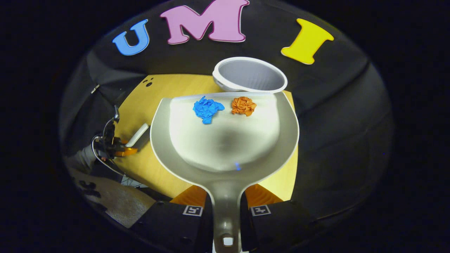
Prompt: What gripper opening do I need for the orange paper wad at x=243, y=106, in mm? A rough figure will do. Spell it out.
Response: thirty-nine millimetres

Prompt: Give me the direct distance from the blue paper wad at x=207, y=109 to the white dustpan at x=225, y=151. Measure in mm. A rough figure will do. Spell it out.
Response: seventy-eight millimetres

Prompt: What distance is the orange paper wad at x=243, y=106 from the camera at, in mm? A rough figure will do. Spell it out.
Response: one hundred seventy millimetres

Prompt: I'd like the distance from the camera to the white dustpan at x=225, y=151. Measure in mm. A rough figure will do. Spell it out.
Response: one hundred sixty-two millimetres

